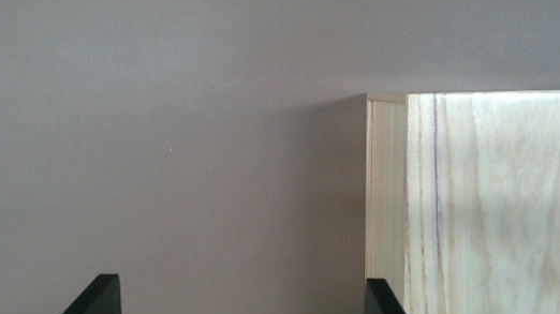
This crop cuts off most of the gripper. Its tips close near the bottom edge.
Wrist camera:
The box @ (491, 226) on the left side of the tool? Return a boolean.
False

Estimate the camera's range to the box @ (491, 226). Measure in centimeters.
About 45 cm.

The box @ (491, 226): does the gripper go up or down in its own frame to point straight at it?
Down.

